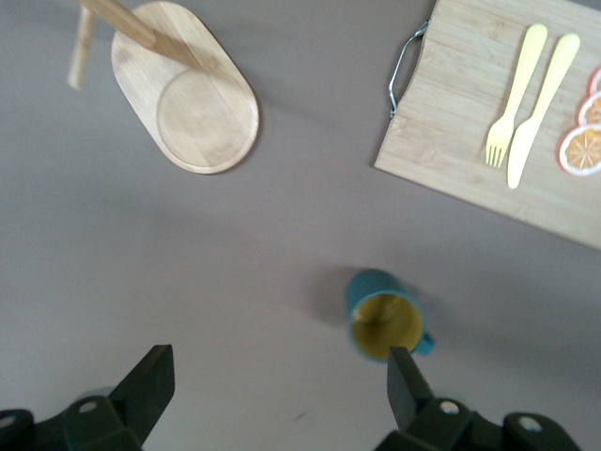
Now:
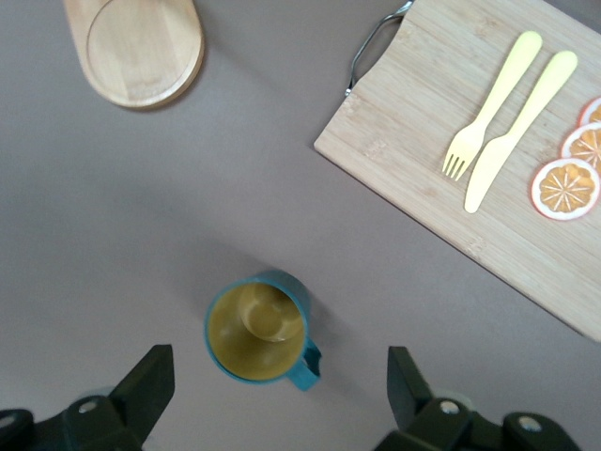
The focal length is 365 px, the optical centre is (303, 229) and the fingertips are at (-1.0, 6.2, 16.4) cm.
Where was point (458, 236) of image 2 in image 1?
[507, 208]
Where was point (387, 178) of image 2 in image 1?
[441, 177]
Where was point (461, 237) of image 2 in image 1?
[509, 208]
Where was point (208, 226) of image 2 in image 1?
[306, 251]
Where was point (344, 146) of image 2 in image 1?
[400, 161]
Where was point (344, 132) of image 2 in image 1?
[398, 149]
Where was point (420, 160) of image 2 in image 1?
[464, 156]
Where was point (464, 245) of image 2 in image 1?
[513, 214]
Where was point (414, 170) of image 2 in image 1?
[461, 166]
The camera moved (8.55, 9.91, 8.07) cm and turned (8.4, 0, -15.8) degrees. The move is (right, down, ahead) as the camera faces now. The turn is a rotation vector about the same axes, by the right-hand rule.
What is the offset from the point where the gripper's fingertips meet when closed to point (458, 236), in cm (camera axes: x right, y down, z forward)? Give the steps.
Match in image 1: (507, 208)
Lens distortion: small
With the camera's turn undone = (507, 208) rotated by (-8.4, 0, 15.8) degrees = (500, 318)
Disparity in y = 318 − 236 = 82 px
Pixels from centre = 318 − 229 = 89 px
Depth = (focal length × move down − pixels from centre × move ahead) ÷ disparity = (365 × 9.91 − 89 × 8.07) ÷ 82 = (3617.15 − 718.23) ÷ 82 = 2898.92 ÷ 82 = 35.4 cm
Right of the camera = (x − centre x) × depth ÷ focal length = (458 − 303) × 35.4 ÷ 365 = 15.0 cm
Down from the camera = (y − centre y) × depth ÷ focal length = (236 − 229) × 35.4 ÷ 365 = 0.7 cm
From the fingertips = (right, down, depth) − fingertips = (15.0, 0.7, 35.4) − (-1.0, 6.2, 16.4) = (16.0, -5.5, 19.0) cm
Between the fingers? no
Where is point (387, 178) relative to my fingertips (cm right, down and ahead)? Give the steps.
Match in image 1: (441, 177)
Lens distortion: small
With the camera's turn undone = (441, 177) rotated by (-8.4, 0, 15.8) degrees = (442, 270)
Disparity in y = 270 − 178 = 92 px
Pixels from centre = 270 − 229 = 41 px
Depth = (focal length × move down − pixels from centre × move ahead) ÷ disparity = (365 × 9.91 − 41 × 8.07) ÷ 92 = (3617.15 − 330.87) ÷ 92 = 3286.28 ÷ 92 = 35.7 cm
Right of the camera = (x − centre x) × depth ÷ focal length = (387 − 303) × 35.7 ÷ 365 = 8.2 cm
Down from the camera = (y − centre y) × depth ÷ focal length = (178 − 229) × 35.7 ÷ 365 = -5.0 cm
From the fingertips = (right, down, depth) − fingertips = (8.2, -5.0, 35.7) − (-1.0, 6.2, 16.4) = (9.2, -11.2, 19.3) cm
Between the fingers? no
